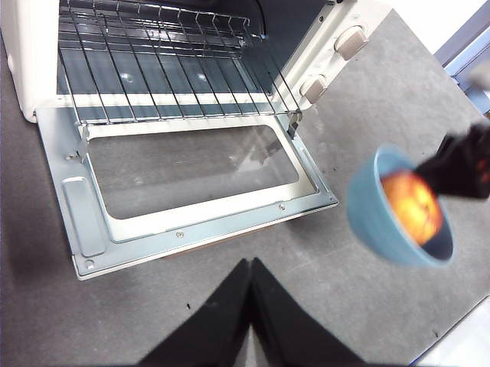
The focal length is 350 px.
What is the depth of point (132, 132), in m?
0.360
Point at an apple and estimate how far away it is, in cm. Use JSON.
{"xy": [412, 199], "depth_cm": 33.6}
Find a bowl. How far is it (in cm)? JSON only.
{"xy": [375, 225], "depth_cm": 31.4}
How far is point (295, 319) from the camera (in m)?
0.079
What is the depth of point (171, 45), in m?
0.473
